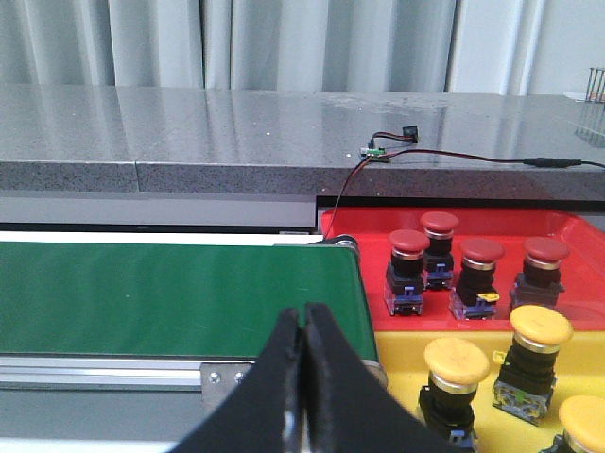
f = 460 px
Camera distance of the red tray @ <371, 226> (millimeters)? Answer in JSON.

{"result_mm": 603}

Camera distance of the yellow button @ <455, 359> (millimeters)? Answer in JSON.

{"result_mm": 280}

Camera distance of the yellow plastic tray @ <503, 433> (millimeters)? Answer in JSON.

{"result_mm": 325}

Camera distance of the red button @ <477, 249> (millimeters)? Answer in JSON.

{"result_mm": 407}

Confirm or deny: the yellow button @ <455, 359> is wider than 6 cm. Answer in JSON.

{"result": false}

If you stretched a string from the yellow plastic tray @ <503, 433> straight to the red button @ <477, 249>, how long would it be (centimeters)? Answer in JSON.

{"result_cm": 14.7}

